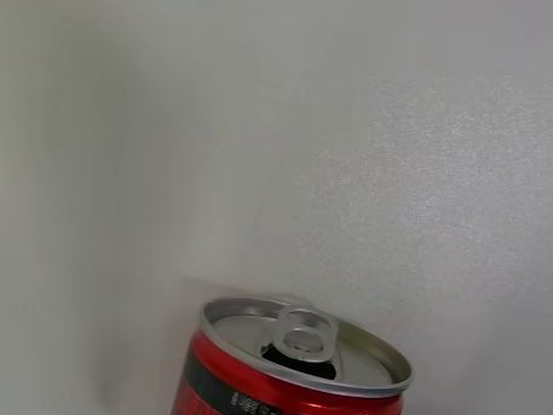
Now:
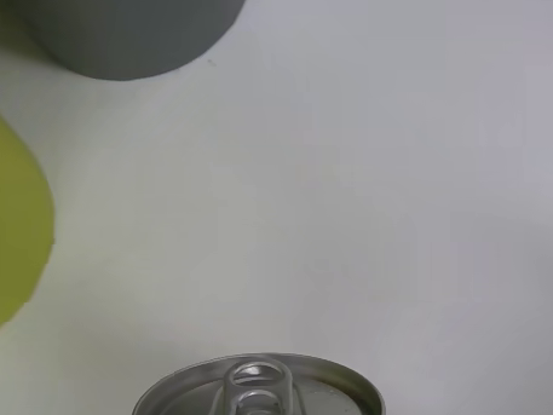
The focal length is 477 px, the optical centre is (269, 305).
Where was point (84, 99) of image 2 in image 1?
out of view
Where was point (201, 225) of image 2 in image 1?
out of view
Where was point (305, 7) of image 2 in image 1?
out of view
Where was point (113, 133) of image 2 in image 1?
out of view
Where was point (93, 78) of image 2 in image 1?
out of view
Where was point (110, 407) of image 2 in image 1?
out of view
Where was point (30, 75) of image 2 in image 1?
out of view
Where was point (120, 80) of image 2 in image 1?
out of view
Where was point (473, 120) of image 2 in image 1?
out of view
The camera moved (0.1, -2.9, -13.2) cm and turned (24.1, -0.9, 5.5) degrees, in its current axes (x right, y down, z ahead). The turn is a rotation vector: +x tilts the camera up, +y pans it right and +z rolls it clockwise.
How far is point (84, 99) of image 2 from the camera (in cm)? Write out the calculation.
Same point in image 1: out of view, so can't triangulate
Estimated depth ≈ 30.6 cm
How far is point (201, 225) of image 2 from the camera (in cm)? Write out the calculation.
Same point in image 1: out of view, so can't triangulate
Estimated depth ≈ 28.8 cm
